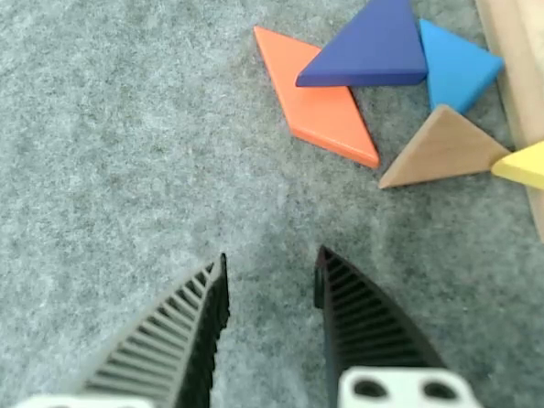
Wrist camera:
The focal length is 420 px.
[request] depth of the orange parallelogram located at x=316, y=112
Answer in inches. Number only.
[reply] 5.8
[request] what's the real distance the orange parallelogram located at x=316, y=112 to pixel x=27, y=251
Answer in inches. Number only.
[reply] 4.6
[request] Report the depth value at pixel x=5, y=231. Answer in inches. Number only.
[reply] 6.0
[request] Find the depth of pixel x=27, y=251. Answer in inches. Number only.
[reply] 6.0
[request] Which one is more in the foreground, pixel x=278, y=385 or pixel x=357, y=295?
[reply] pixel x=357, y=295
[request] Can you tell how far pixel x=359, y=149 is from the camera? Answer in inches. Number only.
[reply] 5.5
[request] what depth is pixel x=90, y=190 at
Answer in inches. Number only.
[reply] 6.0
